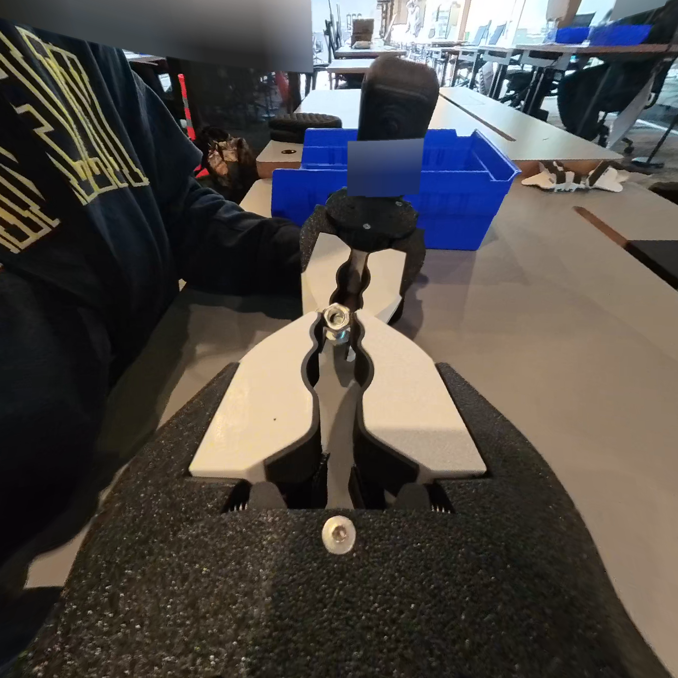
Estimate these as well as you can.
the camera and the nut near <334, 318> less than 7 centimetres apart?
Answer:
no
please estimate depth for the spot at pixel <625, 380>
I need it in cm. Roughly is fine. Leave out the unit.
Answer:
25
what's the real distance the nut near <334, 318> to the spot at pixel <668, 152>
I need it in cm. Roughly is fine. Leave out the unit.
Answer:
470
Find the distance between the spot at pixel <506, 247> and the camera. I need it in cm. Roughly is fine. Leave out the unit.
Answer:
41
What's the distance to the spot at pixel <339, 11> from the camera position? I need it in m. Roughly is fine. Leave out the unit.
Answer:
4.03
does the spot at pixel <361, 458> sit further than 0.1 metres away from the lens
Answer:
no
